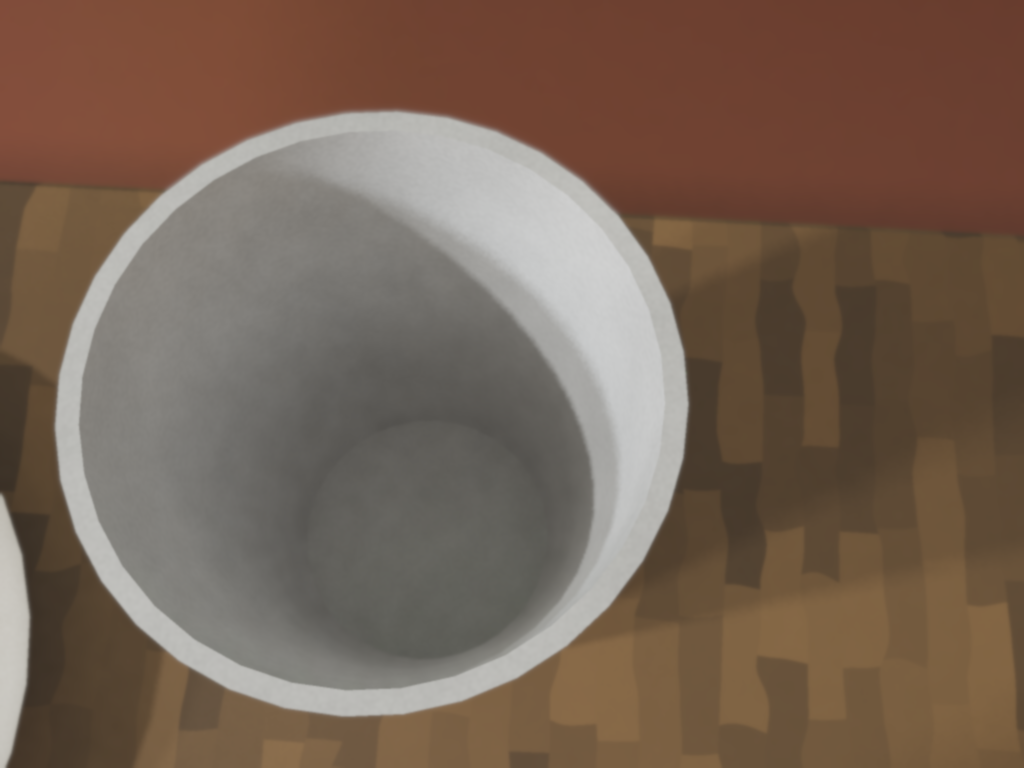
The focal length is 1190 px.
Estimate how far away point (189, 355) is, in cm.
18.6
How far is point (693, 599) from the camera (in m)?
0.256
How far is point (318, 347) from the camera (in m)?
0.218
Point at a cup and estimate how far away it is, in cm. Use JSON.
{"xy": [371, 413], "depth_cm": 25.3}
